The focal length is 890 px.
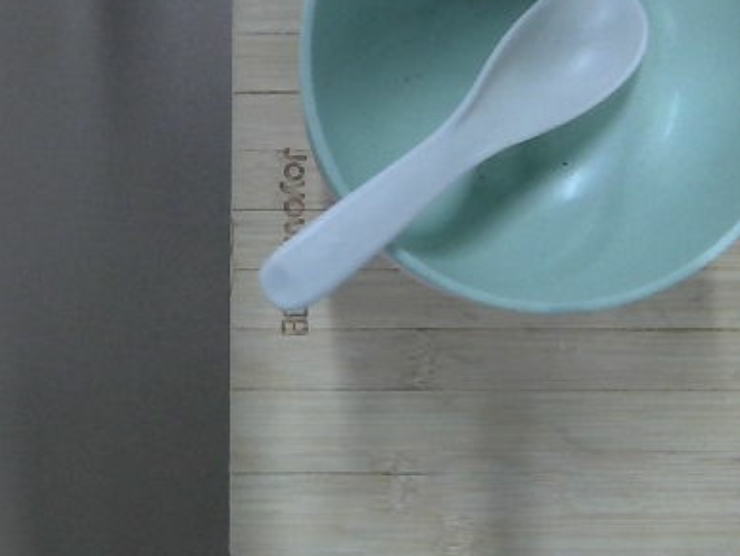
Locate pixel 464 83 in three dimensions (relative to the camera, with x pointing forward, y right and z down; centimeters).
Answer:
(28.3, 3.0, -6.3)

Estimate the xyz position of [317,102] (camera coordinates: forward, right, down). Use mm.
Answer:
(229, -14, -46)

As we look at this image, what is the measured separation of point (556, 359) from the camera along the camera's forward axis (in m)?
0.331

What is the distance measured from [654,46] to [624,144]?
0.031 m

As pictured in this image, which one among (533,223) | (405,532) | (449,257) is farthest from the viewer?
(405,532)

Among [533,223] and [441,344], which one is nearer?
[533,223]

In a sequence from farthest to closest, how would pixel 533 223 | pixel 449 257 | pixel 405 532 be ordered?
pixel 405 532 → pixel 533 223 → pixel 449 257

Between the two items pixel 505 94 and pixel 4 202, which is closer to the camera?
pixel 505 94

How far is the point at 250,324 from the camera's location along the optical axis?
33.0 centimetres

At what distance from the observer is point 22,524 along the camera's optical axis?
1.110 ft

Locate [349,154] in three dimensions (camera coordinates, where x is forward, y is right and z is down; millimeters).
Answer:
(242, -6, -34)

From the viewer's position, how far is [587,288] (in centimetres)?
24.5

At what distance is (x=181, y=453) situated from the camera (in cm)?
34.0

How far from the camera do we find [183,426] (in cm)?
34.0

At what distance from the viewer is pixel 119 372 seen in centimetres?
34.1

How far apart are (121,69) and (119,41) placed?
1.2cm

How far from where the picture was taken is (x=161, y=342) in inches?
13.43

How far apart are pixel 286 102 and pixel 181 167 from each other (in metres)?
0.050

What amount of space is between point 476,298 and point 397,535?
13.0 centimetres

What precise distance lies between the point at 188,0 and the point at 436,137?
0.159 m

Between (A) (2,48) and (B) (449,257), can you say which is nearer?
(B) (449,257)

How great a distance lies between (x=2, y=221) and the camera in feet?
1.121

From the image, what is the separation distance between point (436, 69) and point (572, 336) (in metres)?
0.115
